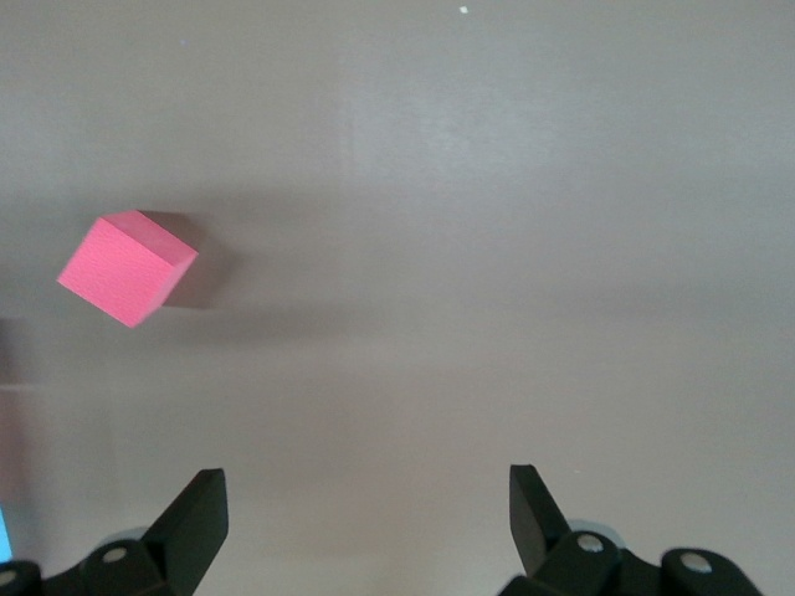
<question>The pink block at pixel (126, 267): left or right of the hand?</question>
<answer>Looks like left.</answer>
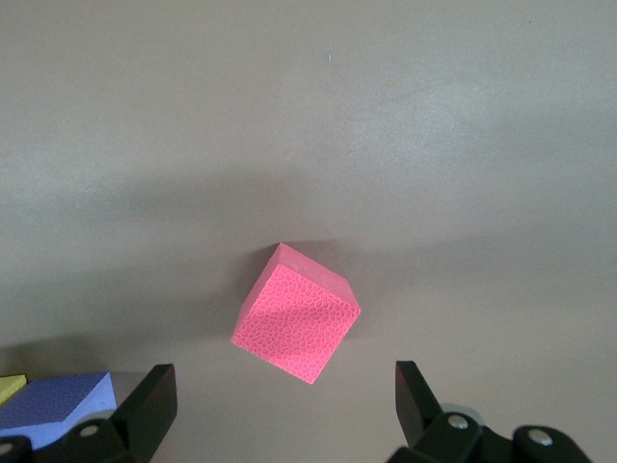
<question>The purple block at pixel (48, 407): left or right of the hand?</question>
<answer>Looks like left.</answer>
